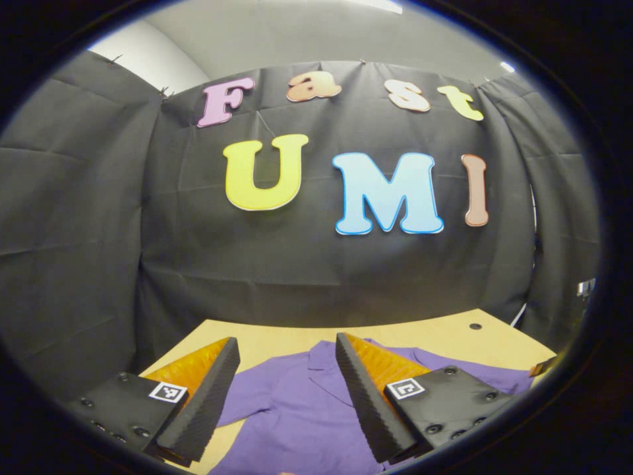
**Question:** How much distance separates the camera from the spot at (x=366, y=221)? (Unit: centimeters)
**Answer:** around 29.0 centimetres

**Question:** How much distance separates the camera from the spot at (x=396, y=258)? (Unit: centimeters)
**Answer:** around 29.1 centimetres

**Question:** Between the spot at (x=366, y=221) and the spot at (x=396, y=258), how far is it? (Unit: centimeters)
**Answer:** around 7.6 centimetres

**Question:** I need to know: is the spot at (x=424, y=234) over 10 centimetres from the camera? Reply YES or NO.
**Answer:** YES

